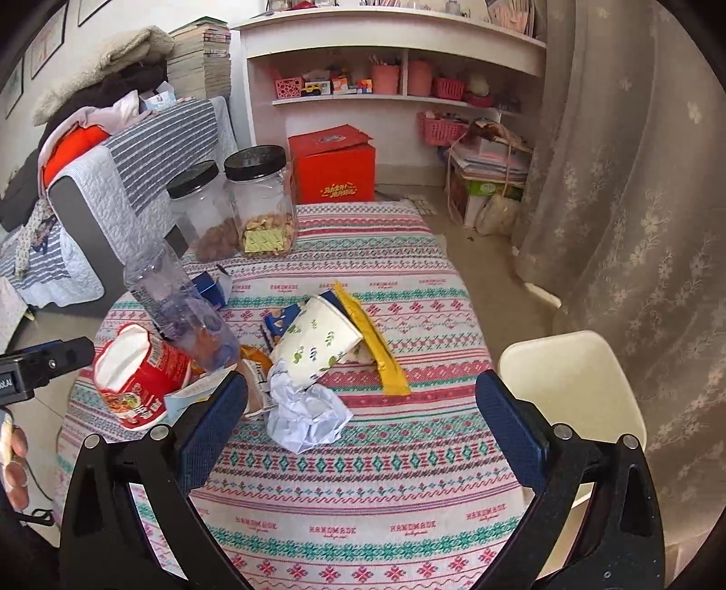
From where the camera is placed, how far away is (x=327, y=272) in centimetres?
41.8

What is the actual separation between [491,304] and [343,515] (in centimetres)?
69.2

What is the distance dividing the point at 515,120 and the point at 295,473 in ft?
4.350

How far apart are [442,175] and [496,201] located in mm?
461

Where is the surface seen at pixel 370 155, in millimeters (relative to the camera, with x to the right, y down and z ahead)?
(24, -458, 834)

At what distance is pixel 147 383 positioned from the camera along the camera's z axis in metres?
0.219

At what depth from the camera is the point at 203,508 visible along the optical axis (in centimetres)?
18.5

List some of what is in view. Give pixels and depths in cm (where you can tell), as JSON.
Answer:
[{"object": "curtain", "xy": [635, 204]}, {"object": "cream bin", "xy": [572, 390], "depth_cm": 37.4}, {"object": "yellow wrapper", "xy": [375, 345], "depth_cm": 26.5}]

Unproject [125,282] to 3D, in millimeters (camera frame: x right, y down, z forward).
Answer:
(-194, -11, 166)

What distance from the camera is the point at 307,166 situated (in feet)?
2.640

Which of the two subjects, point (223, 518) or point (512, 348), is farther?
point (512, 348)

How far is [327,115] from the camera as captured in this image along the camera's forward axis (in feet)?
3.361

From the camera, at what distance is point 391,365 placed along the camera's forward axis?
0.861 ft

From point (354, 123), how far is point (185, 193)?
0.963 metres

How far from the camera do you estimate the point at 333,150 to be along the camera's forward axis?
0.807 metres

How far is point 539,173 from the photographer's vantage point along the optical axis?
67.2cm

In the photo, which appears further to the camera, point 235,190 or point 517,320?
point 517,320

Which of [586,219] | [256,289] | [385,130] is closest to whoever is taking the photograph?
[256,289]
